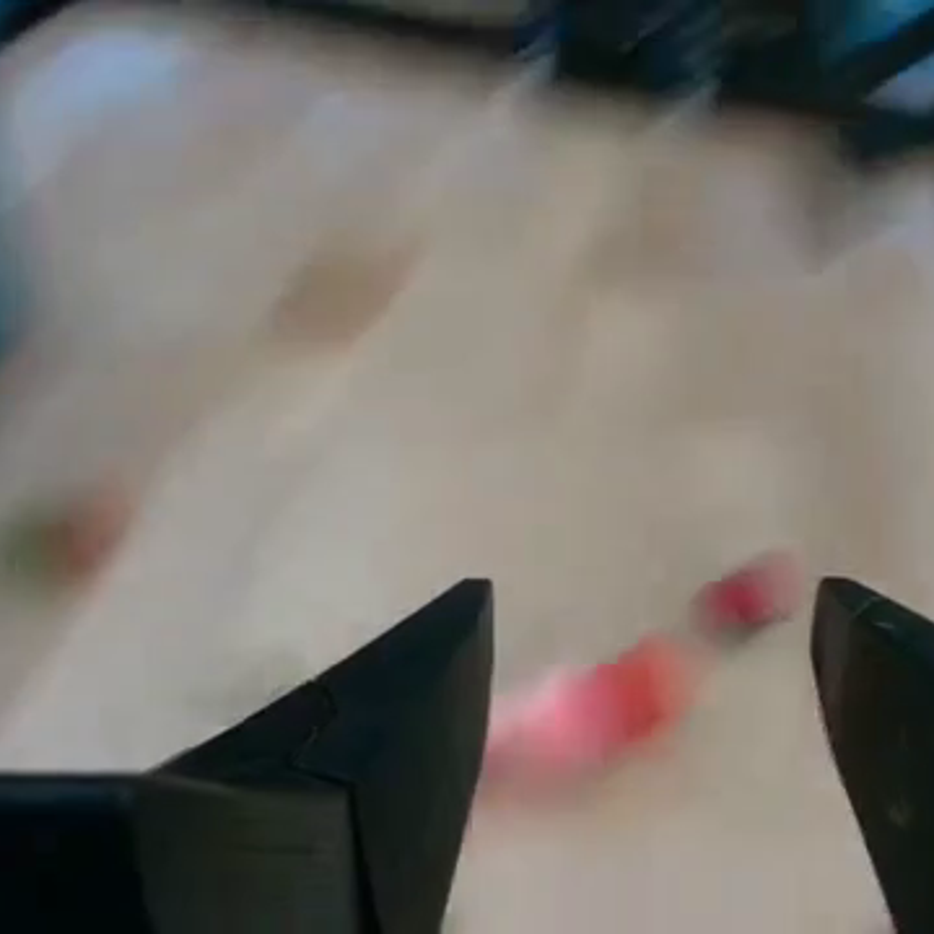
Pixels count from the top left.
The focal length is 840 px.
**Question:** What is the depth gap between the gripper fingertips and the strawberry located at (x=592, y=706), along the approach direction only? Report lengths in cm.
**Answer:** 10.2

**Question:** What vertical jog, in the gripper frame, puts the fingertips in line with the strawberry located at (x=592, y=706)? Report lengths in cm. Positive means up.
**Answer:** -8.5

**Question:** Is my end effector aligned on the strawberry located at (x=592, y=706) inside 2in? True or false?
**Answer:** false

